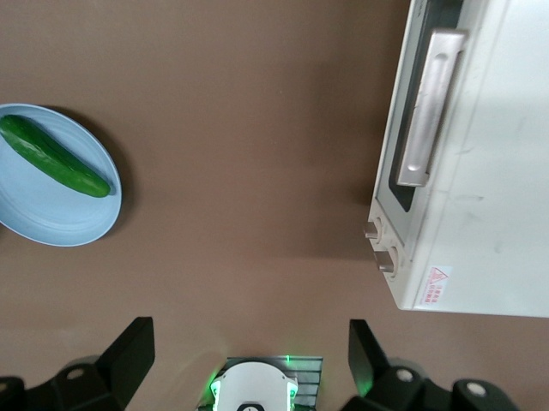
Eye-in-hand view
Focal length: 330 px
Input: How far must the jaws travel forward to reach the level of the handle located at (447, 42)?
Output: 12.7 centimetres along the approach axis.
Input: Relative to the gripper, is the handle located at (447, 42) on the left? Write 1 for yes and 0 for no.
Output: 0
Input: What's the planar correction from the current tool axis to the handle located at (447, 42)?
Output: It's 14.3 centimetres right and 16.8 centimetres up in the gripper's frame.
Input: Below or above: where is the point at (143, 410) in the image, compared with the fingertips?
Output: The point at (143, 410) appears below the fingertips in the image.
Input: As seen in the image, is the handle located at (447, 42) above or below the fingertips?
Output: In the image, the handle located at (447, 42) is above the fingertips.
